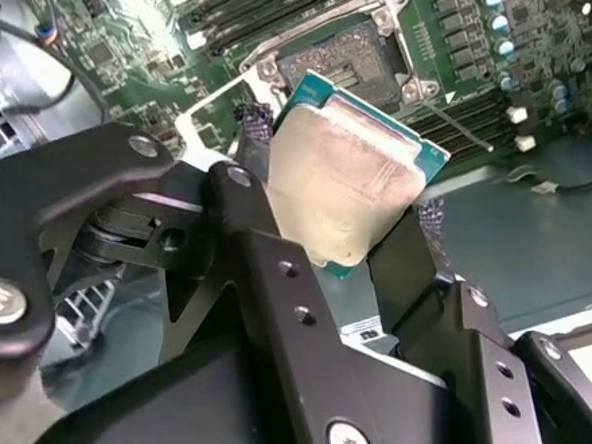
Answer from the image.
How far into the scene is the cpu near (342, 179), counting from the camera in mm? Format: JSON
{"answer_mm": 143}
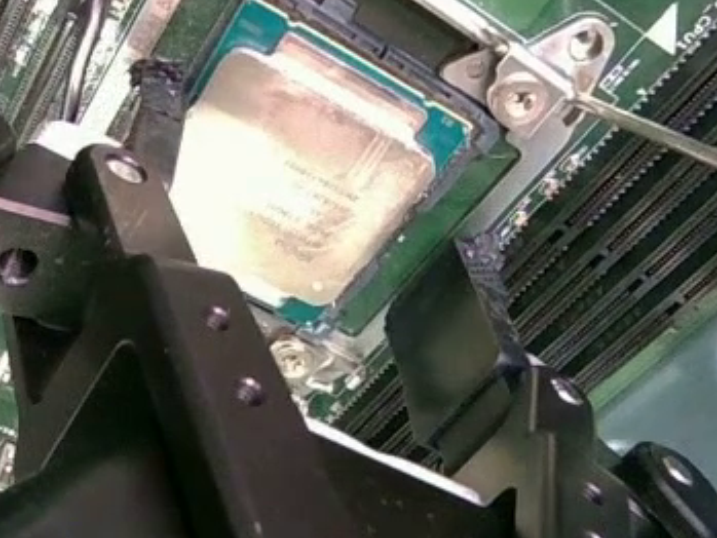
How far into the scene is the surface at (329, 356), counting from the camera in mm? Format: JSON
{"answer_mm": 174}
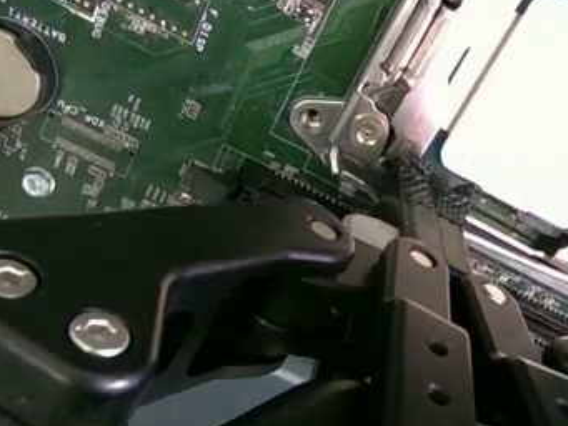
How far into the scene is the surface at (247, 47), counting from the camera in mm? Format: JSON
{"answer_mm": 150}
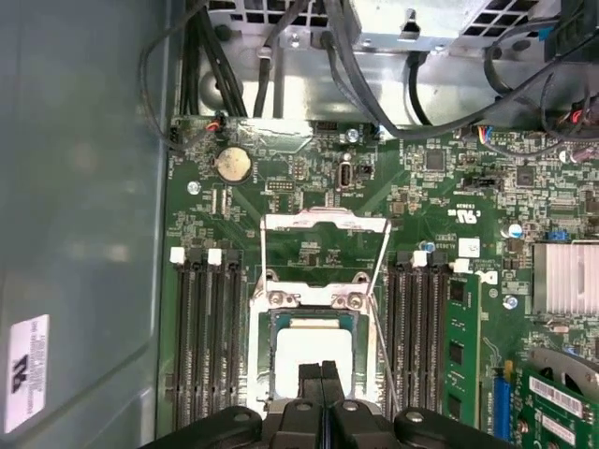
How far into the scene is the cpu near (309, 349), counting from the camera in mm? Format: JSON
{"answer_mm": 211}
